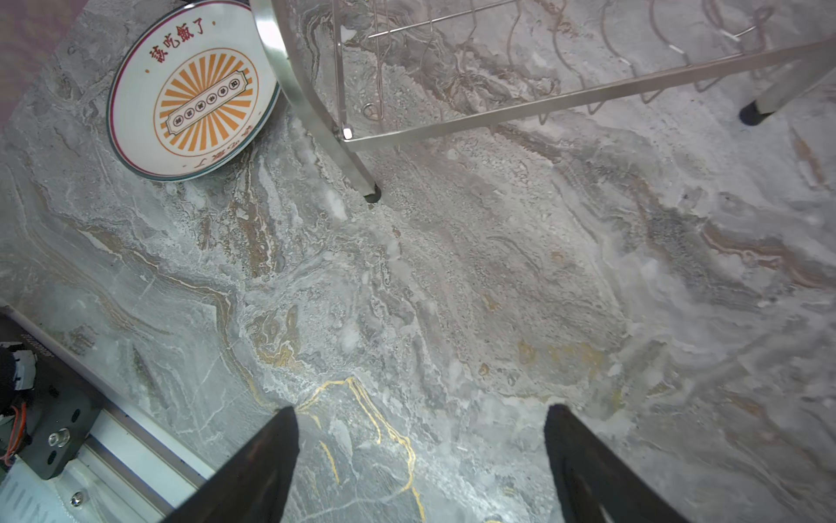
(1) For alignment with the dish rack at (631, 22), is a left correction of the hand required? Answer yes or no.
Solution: No.
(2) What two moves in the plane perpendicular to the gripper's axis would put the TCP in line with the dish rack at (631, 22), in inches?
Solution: Right: 7.5 inches, then up: 5.7 inches.
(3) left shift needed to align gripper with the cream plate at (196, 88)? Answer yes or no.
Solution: Yes.
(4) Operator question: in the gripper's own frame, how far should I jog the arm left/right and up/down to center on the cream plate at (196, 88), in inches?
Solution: Left: 9.6 inches, then up: 3.9 inches.
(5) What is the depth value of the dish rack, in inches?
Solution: 10.4 inches.
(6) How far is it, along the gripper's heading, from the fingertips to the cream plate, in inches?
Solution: 11.7 inches.
